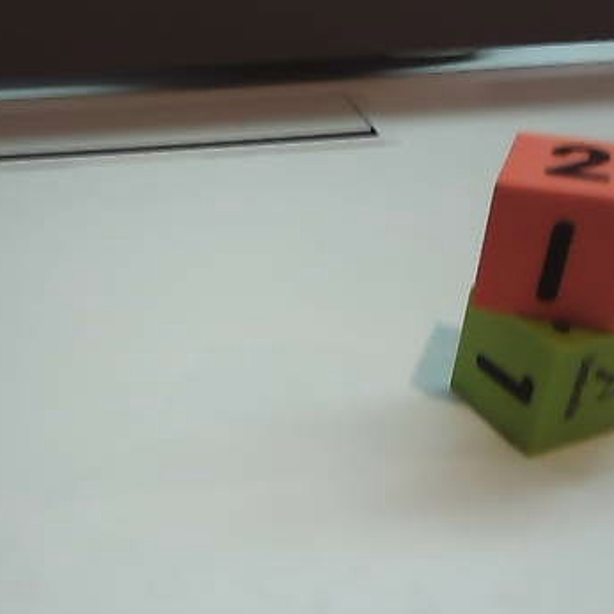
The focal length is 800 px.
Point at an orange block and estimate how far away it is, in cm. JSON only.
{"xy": [574, 203], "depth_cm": 26.7}
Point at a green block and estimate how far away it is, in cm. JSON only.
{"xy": [554, 385], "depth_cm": 29.0}
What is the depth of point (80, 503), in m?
0.296
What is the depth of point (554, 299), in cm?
28.8
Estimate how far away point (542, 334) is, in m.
0.288
